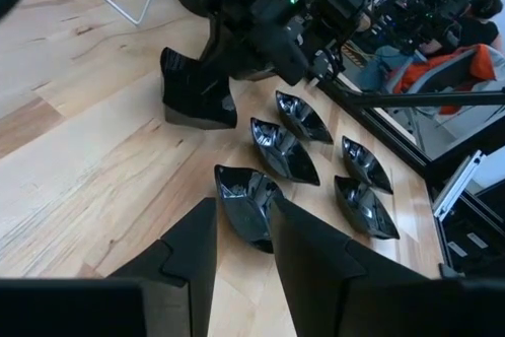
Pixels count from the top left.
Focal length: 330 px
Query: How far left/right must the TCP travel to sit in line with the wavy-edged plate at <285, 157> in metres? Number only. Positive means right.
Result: 0.070
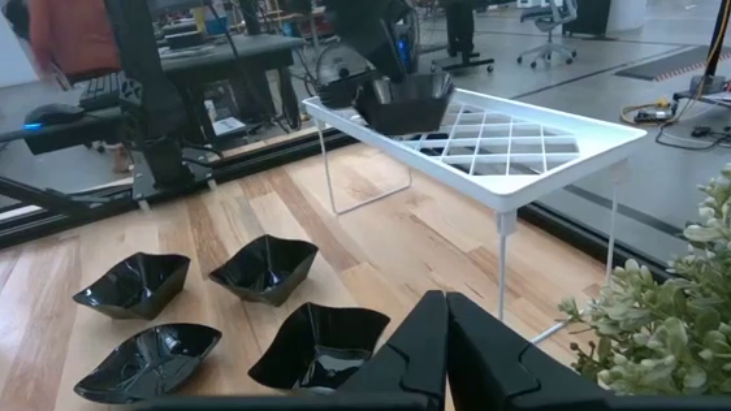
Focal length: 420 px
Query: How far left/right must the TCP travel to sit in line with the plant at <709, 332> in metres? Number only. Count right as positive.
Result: 0.078
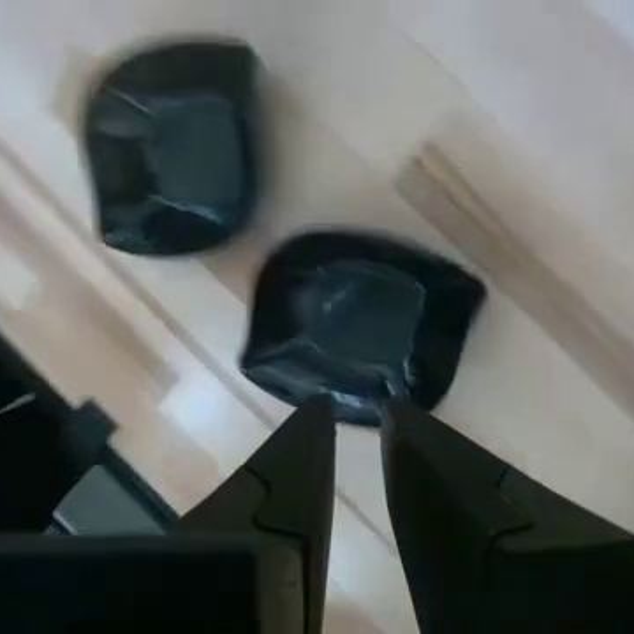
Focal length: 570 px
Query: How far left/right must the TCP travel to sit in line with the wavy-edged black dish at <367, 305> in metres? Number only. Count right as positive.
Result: 0.015
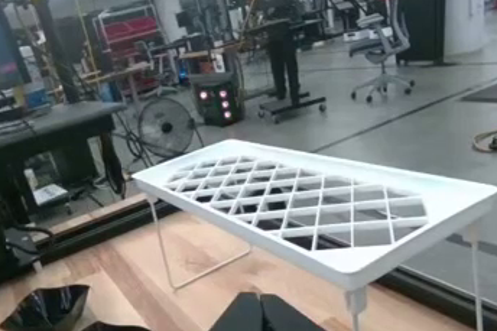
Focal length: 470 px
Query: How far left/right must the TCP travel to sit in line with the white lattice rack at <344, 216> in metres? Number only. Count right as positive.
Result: 0.084
